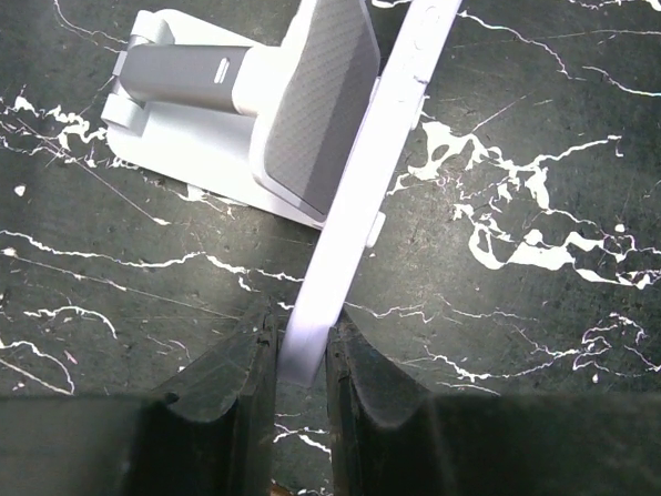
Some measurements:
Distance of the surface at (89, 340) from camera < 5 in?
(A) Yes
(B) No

B

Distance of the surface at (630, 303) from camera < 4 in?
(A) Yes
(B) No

B

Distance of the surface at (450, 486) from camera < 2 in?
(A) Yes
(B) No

A

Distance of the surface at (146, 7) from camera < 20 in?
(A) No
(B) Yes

B

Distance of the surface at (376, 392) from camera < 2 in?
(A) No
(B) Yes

A

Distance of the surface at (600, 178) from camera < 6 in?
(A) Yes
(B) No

B

